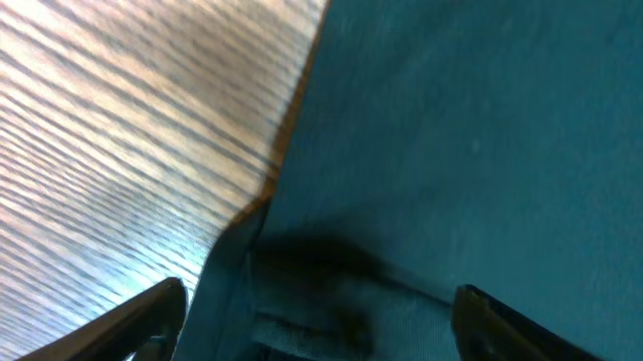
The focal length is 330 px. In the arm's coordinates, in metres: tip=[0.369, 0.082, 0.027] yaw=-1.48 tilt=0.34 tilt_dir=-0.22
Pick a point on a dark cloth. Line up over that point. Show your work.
Dark cloth: pixel (463, 169)
Going straight down, the gripper lands at: (310, 252)
Error right in the picture ≈ 0.062 m
Error up in the picture ≈ 0.033 m
Picture right, in the arm's axes = (cos(yaw), sin(yaw)) = (cos(-1.48), sin(-1.48)) = (0.091, -0.996)
Picture up, in the arm's axes = (-sin(yaw), cos(yaw)) = (0.996, 0.091)
Move = error right · picture right + error up · picture up = 0.062 · (0.091, -0.996) + 0.033 · (0.996, 0.091) = (0.039, -0.059) m
Goal = tip + move = (0.369, 0.082) + (0.039, -0.059) = (0.408, 0.023) m
Distance to move = √(0.039² + (-0.059)²) = 0.071 m
Lined up before the move (within 0.02 m)? 0.071 ≥ 0.02, so no
